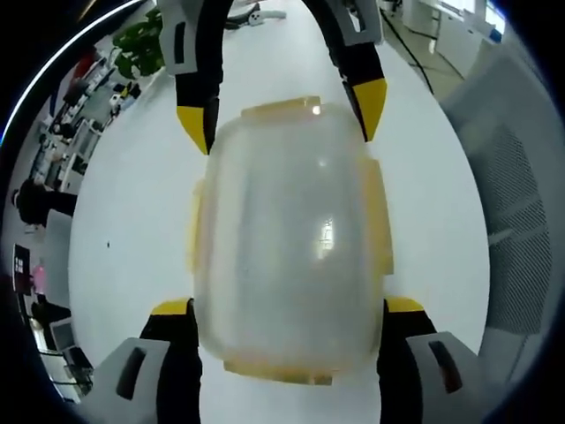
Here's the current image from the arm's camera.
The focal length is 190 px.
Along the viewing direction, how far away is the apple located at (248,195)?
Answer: not visible
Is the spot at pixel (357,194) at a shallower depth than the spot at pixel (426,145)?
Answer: yes
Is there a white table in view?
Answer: yes
